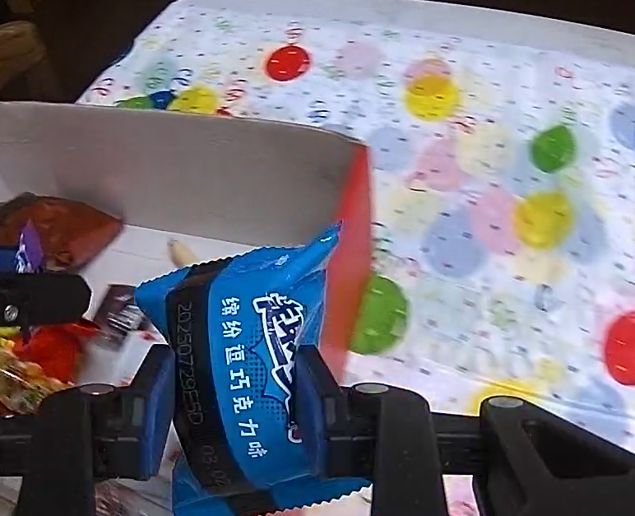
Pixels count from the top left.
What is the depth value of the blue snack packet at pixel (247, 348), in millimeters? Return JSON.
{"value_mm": 140}
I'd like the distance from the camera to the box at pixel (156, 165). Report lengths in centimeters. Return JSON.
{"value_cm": 36.5}
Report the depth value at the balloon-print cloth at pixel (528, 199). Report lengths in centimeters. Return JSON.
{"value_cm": 40.7}
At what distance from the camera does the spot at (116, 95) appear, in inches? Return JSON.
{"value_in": 20.1}
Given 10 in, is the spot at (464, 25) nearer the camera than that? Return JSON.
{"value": false}
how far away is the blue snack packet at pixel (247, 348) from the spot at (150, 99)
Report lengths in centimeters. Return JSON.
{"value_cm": 41.8}
